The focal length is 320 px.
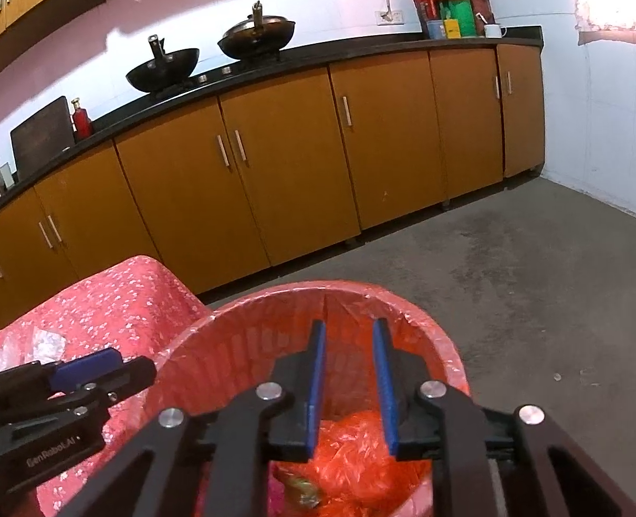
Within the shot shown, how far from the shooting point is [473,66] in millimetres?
1063

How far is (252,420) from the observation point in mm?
69

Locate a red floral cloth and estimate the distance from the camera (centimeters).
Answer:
(115, 297), 41.6 centimeters

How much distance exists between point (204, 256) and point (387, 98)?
2.885 feet

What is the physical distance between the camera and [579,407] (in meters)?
0.503

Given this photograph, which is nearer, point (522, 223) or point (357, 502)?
point (357, 502)

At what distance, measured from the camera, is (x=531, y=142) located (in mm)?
1314

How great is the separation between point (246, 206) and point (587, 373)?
116.3cm

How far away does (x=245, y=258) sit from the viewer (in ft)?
3.892

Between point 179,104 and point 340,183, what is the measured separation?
2.071ft

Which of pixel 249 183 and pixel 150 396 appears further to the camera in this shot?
pixel 249 183

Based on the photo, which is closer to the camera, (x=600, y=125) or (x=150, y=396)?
(x=150, y=396)

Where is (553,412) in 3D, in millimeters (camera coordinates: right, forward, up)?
(522, 526, -359)

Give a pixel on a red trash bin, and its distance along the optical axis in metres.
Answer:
(247, 312), 0.338 metres

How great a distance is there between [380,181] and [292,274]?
500mm

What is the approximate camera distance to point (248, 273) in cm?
121.8

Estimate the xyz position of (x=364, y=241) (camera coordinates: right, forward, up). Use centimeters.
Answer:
(19.3, 134.0, 7.1)

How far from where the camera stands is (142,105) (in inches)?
49.31

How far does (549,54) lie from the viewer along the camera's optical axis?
105.1cm
